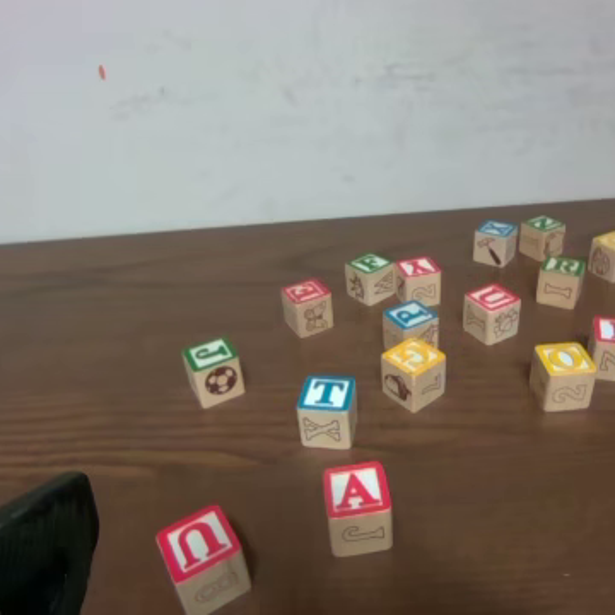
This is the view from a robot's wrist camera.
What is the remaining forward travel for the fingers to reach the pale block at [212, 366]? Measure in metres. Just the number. 0.227
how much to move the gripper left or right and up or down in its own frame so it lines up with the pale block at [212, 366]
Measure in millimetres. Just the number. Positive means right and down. [-92, 115]
